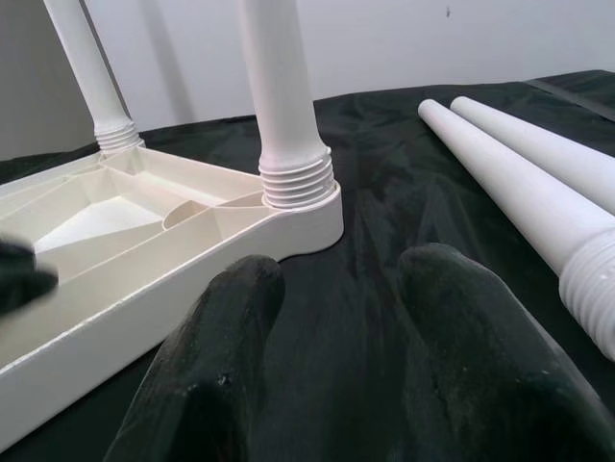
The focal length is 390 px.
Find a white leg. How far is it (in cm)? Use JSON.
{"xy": [295, 158], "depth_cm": 21.9}
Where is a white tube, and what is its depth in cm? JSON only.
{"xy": [569, 230], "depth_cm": 16.5}
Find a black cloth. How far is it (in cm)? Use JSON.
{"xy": [338, 342], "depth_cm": 16.9}
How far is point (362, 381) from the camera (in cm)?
15.0
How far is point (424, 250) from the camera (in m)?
0.093
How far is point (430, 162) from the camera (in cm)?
33.1
